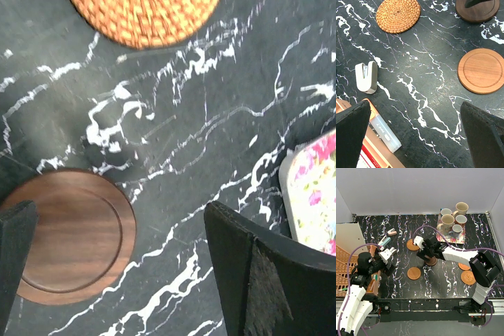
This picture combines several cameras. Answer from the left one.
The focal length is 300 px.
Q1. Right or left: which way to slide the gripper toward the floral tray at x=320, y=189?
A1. I'm going with right.

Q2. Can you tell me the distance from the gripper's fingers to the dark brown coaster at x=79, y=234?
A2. 53 mm, roughly.

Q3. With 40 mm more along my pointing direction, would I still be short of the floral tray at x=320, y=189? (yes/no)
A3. yes

